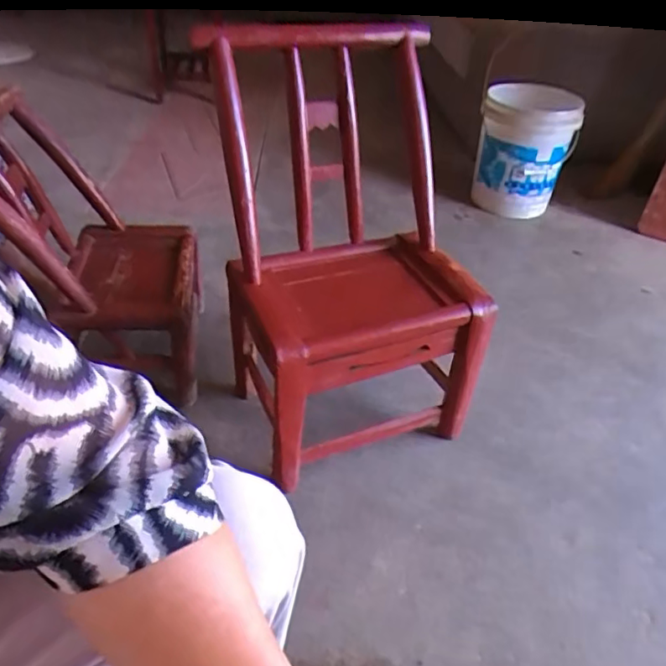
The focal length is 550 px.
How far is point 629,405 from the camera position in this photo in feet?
3.884

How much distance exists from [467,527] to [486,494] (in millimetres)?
75

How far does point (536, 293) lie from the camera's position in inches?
56.06

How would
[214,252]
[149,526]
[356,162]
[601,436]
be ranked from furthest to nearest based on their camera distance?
[214,252]
[601,436]
[356,162]
[149,526]

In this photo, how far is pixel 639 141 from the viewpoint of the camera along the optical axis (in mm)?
2065

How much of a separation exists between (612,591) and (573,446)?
0.991ft

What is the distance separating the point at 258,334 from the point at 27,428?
0.577 metres

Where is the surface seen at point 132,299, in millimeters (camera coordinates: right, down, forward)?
(-341, -56, 937)

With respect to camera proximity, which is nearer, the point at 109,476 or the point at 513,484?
the point at 109,476

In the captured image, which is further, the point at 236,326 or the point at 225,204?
the point at 225,204

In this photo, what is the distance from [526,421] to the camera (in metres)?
1.112

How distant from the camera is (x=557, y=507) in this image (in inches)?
37.78

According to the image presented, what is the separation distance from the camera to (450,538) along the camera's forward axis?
880 mm

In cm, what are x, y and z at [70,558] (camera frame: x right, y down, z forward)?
(-12.5, 10.7, 26.3)

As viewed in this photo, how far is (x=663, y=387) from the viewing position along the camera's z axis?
1202 millimetres

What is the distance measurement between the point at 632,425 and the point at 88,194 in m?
1.153

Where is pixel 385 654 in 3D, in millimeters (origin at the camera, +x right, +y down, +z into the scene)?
(71, 434, 745)

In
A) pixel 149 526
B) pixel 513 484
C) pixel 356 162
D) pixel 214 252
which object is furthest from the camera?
pixel 214 252

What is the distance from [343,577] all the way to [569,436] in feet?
1.855

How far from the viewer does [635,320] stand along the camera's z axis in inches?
53.02

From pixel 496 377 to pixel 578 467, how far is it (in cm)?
23.6

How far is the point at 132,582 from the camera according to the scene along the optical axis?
0.262 meters

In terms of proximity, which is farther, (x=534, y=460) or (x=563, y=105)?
(x=563, y=105)
